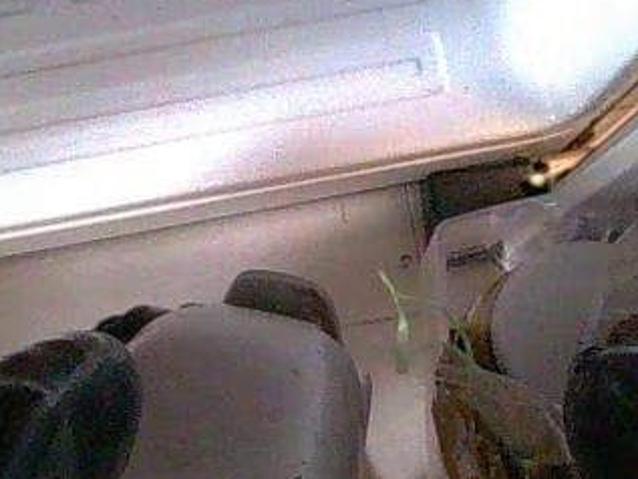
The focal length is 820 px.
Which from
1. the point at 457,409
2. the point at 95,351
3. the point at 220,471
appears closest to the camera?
the point at 95,351

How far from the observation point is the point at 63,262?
59.1 centimetres

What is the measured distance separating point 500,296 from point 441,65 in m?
0.176

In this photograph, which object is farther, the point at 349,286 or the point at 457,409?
the point at 349,286

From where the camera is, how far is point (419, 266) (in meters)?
0.586

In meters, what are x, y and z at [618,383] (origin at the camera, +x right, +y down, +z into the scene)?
(0.034, 0.016, 0.090)

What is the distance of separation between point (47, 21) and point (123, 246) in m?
0.168

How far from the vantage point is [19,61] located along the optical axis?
0.495 m

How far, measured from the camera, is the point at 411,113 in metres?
0.482

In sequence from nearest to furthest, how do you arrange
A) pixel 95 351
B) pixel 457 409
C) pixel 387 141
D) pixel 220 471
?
pixel 95 351 < pixel 220 471 < pixel 457 409 < pixel 387 141

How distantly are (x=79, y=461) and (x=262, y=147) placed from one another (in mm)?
413

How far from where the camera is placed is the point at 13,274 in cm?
59.2

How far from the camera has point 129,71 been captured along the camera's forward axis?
1.622ft

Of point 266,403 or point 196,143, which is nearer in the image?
point 266,403

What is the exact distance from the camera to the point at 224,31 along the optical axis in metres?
0.501

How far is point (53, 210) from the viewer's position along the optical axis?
0.478 metres

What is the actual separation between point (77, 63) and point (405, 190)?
236 millimetres

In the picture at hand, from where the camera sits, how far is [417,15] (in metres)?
0.497

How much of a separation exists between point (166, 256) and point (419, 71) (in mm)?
228

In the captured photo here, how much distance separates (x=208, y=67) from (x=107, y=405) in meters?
0.426

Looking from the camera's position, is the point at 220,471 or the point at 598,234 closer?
the point at 220,471

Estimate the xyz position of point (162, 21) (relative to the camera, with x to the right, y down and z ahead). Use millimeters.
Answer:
(-95, -131, 501)

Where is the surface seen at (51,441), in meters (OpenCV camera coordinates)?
(-0.024, 0.018, 0.072)
